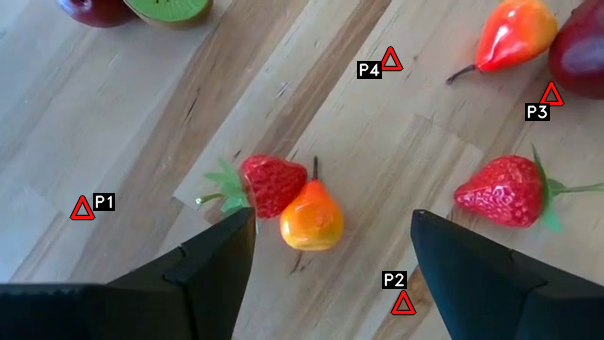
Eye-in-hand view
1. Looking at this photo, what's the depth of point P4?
0.175 metres
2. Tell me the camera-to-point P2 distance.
0.151 metres
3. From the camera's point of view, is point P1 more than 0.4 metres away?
no
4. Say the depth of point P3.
0.160 metres
